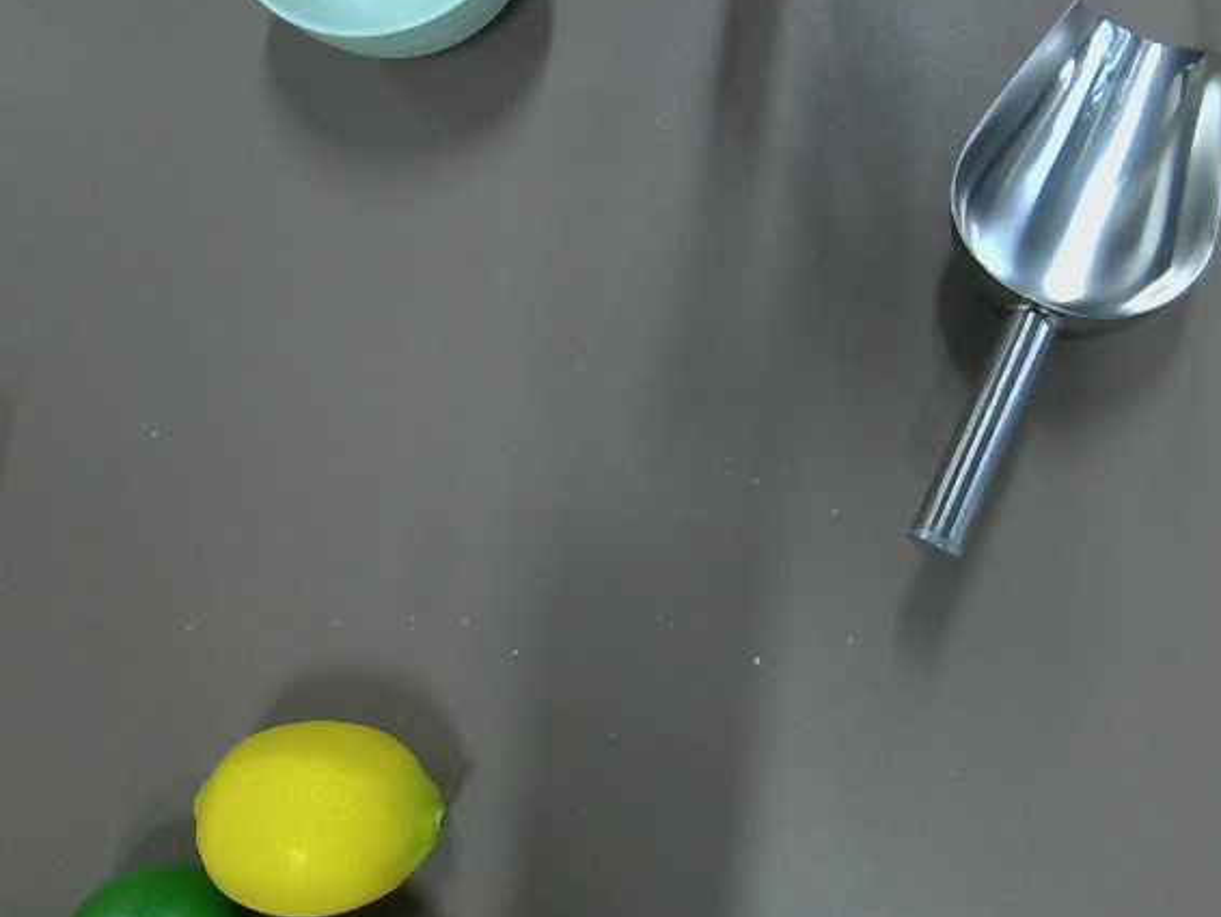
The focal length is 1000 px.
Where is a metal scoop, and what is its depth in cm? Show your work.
Location: (1094, 169)
Opposite edges: (960, 552), (1145, 40)
Size in pixels = sqrt((1145 - 960)^2 + (552 - 40)^2) = 544 px
Real size ≈ 22.1 cm
Distance from the camera = focal length * real size / size in pixels = 1000 * 22.1 / 544 = 40.6 cm
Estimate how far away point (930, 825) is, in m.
0.378
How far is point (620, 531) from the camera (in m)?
0.409
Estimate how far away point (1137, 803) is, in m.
0.371
